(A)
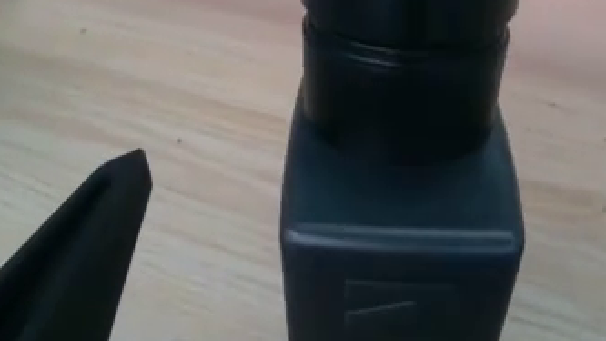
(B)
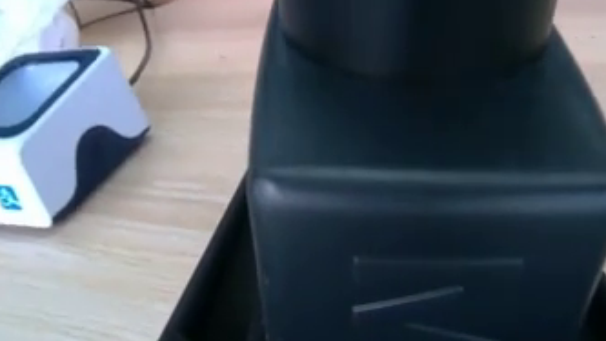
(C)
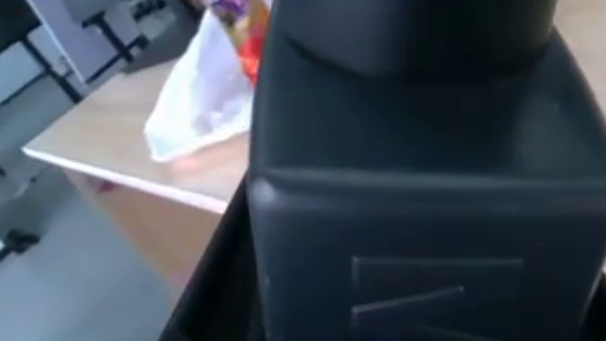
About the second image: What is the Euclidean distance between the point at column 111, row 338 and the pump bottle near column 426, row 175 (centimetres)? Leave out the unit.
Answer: 25.8
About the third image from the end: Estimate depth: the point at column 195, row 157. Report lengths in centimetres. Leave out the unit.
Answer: 26.3
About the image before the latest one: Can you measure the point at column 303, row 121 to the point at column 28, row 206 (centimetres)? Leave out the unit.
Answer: 33.9
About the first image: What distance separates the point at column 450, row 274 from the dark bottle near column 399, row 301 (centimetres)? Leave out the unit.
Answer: 0.9
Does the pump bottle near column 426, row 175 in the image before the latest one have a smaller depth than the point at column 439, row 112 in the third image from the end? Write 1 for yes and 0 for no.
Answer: 1
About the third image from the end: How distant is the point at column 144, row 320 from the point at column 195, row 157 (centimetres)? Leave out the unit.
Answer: 8.7
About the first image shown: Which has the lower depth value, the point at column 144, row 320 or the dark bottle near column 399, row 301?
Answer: dark bottle near column 399, row 301
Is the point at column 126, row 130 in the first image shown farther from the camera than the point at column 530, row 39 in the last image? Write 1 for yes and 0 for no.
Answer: 1
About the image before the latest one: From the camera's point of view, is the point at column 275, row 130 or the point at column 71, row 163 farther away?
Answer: point at column 71, row 163
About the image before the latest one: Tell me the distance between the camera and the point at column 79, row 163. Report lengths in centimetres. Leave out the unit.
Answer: 37.9
